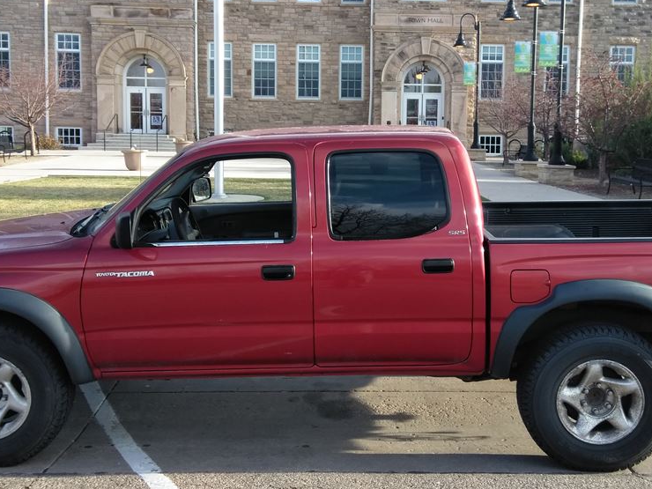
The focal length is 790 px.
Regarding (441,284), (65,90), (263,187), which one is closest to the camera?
(441,284)

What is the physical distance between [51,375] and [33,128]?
29.9m

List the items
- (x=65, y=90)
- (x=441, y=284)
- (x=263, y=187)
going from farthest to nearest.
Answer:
(x=65, y=90) > (x=263, y=187) > (x=441, y=284)

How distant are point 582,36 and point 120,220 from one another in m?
36.4

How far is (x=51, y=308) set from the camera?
434 centimetres

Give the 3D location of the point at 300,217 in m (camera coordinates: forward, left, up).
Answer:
(4.38, 0.14, 0.15)

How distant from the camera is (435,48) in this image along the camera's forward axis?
119ft

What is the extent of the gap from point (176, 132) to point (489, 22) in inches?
618

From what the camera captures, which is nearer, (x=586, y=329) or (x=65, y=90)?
(x=586, y=329)

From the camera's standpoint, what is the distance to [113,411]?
215 inches

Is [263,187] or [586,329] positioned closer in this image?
[586,329]

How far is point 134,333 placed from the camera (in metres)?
4.40

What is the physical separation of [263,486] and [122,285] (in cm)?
132

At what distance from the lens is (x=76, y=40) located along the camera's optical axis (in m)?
37.1

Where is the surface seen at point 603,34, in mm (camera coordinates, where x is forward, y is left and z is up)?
(36745, -13292, 10015)

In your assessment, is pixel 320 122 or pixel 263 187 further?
pixel 320 122

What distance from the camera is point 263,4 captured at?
37.3 m

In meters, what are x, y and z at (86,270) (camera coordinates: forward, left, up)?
(4.35, 1.30, -0.14)

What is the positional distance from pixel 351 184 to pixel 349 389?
206 centimetres

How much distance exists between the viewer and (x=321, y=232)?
436 centimetres

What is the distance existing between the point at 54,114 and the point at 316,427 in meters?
35.4

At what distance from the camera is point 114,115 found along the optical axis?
3699cm

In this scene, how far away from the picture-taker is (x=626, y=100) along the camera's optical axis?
20073 millimetres
